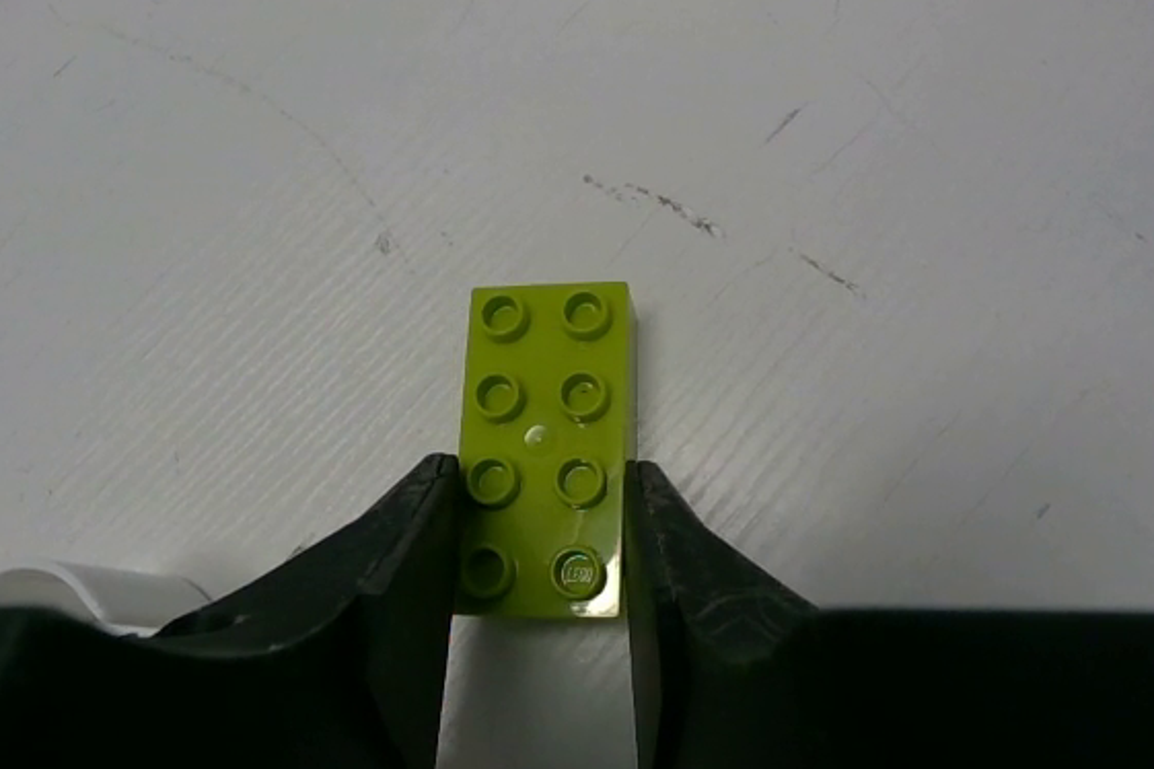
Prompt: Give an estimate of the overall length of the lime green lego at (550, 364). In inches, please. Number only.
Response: 2.4

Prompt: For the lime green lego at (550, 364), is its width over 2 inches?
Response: no

